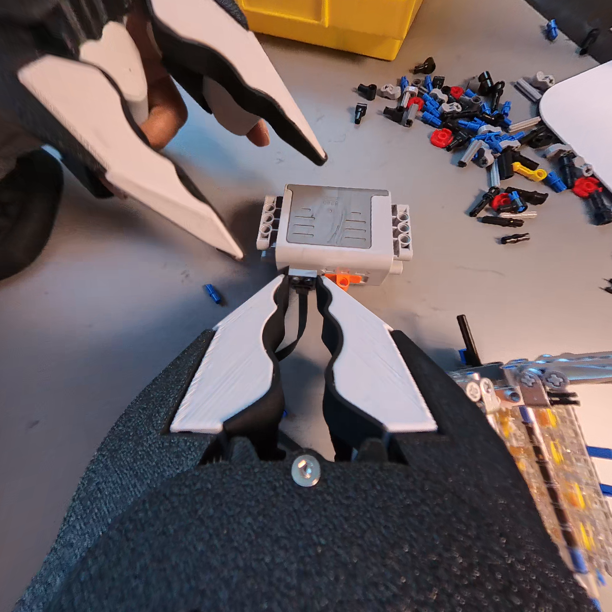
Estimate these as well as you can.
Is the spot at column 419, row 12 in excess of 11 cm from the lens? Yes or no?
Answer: yes
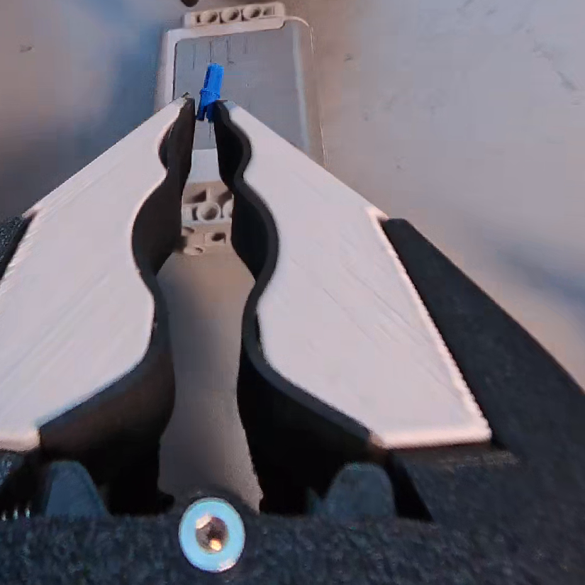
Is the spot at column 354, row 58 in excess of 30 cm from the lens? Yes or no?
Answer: no
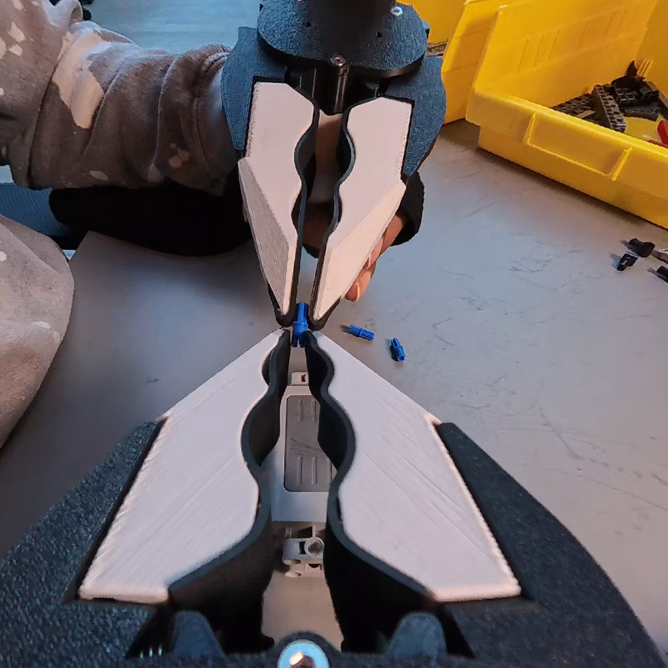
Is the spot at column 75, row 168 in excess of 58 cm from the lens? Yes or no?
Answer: no
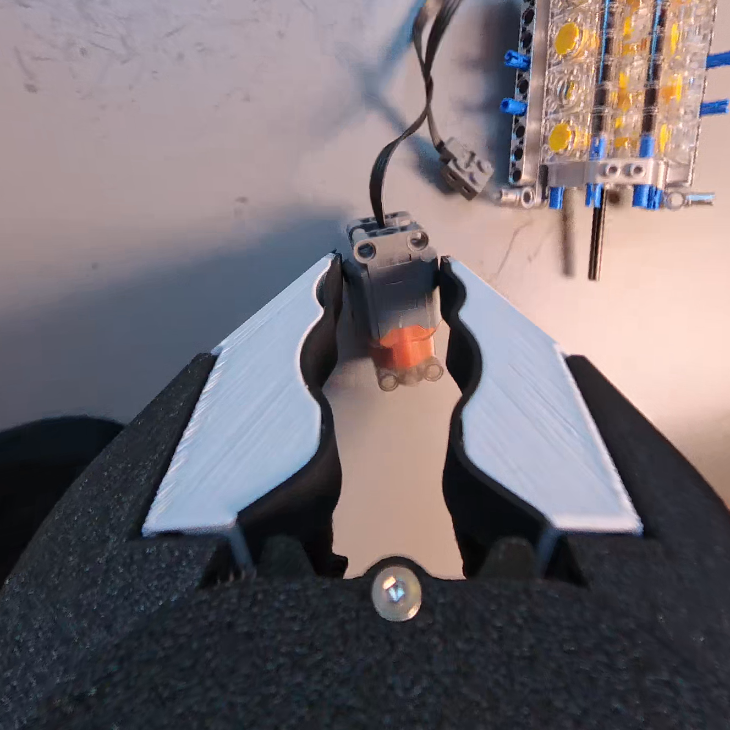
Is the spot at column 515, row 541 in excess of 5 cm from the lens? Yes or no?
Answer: yes
